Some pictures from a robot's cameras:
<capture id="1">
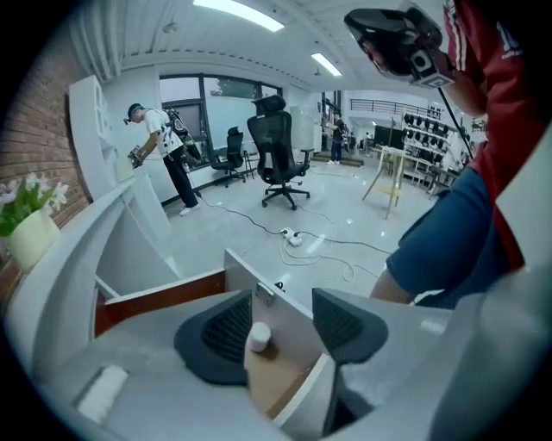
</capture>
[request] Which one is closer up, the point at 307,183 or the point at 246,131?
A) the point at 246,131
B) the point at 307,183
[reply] B)
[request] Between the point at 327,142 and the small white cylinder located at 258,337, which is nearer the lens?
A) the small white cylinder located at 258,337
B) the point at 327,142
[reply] A)
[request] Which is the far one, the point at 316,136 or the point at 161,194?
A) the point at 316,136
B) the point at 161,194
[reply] A)
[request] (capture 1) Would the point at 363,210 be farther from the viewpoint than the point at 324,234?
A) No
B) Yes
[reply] B)
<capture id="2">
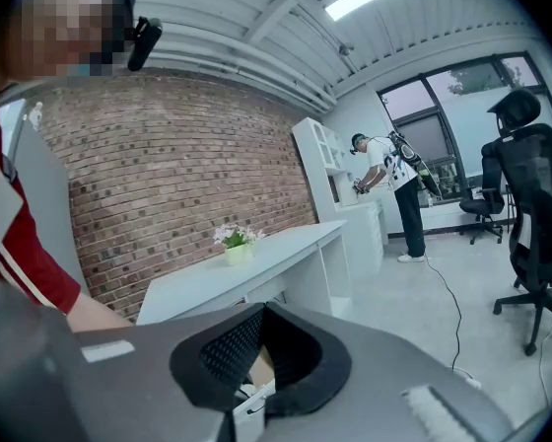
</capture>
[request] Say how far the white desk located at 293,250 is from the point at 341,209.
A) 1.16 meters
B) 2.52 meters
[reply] A)
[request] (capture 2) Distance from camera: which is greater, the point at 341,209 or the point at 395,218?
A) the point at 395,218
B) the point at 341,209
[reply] A)
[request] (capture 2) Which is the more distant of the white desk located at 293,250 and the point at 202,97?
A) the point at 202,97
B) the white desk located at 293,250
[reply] A)
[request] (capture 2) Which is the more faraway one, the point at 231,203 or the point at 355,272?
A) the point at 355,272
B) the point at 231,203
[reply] A)
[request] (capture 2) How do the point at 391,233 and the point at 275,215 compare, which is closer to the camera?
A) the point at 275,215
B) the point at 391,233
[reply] A)
